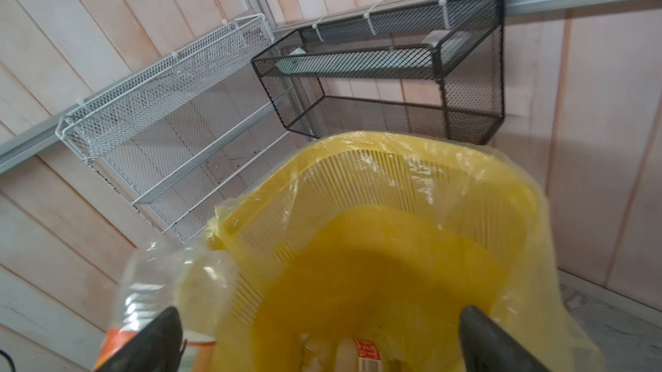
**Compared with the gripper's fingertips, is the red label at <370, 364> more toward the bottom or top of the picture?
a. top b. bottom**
b.

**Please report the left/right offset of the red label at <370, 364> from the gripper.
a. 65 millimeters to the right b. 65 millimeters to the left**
a.

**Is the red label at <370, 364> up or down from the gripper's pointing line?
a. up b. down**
b.

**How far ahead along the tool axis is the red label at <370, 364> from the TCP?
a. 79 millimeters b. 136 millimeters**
b.

